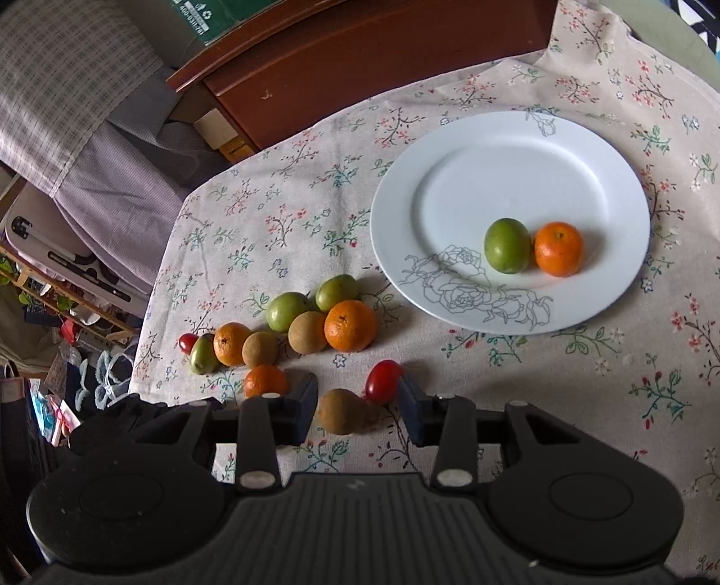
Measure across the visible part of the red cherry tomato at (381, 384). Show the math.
True size ≈ 2.7 cm
Endpoints: (374, 404), (392, 360)
Size in pixels = √((392 - 374)² + (404 - 360)²) = 48 px
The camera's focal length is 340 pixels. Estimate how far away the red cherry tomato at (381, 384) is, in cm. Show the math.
Depth = focal length × true size / size in pixels = 340 × 2.7 / 48 = 19.1 cm
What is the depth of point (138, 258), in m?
0.600
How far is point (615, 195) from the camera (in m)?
0.171
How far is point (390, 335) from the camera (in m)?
0.211
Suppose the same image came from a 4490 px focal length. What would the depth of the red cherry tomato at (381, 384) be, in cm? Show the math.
Depth = focal length × true size / size in pixels = 4490 × 2.7 / 48 = 252.6 cm
